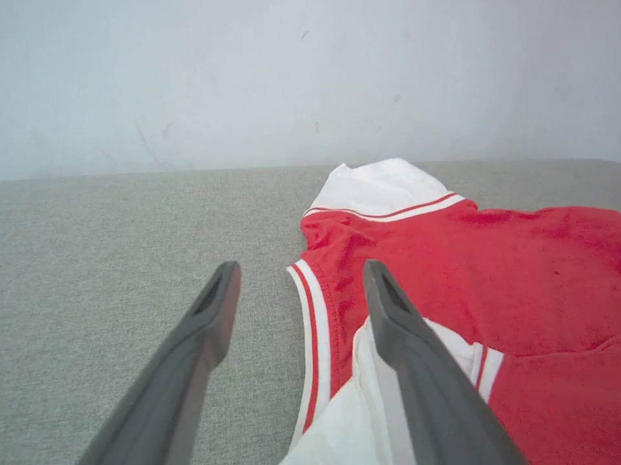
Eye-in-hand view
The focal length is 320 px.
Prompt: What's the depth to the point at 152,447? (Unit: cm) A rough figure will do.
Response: around 5cm

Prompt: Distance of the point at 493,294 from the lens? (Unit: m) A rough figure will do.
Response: around 0.24m

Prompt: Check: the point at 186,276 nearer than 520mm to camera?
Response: yes

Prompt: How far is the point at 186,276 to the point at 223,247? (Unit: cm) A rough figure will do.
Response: around 4cm

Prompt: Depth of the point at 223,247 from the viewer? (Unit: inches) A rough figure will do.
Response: around 11in

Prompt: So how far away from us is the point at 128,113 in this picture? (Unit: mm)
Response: around 452mm

